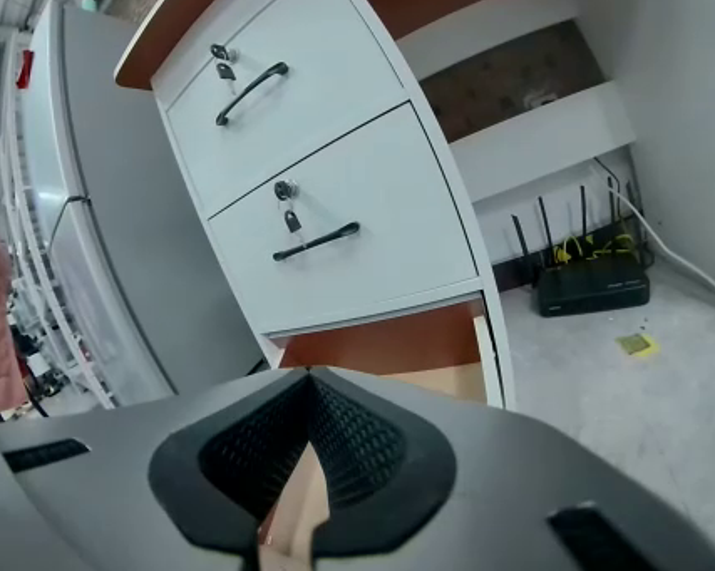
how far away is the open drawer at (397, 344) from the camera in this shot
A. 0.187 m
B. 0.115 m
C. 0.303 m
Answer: C
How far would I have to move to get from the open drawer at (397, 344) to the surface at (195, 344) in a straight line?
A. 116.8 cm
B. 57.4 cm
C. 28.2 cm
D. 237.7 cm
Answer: B
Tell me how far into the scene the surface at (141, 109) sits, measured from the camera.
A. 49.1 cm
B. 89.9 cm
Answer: A
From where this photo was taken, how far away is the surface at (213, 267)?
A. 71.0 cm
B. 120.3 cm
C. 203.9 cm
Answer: A
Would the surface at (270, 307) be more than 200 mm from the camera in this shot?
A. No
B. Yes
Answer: B
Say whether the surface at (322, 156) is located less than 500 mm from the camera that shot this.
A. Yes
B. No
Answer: A
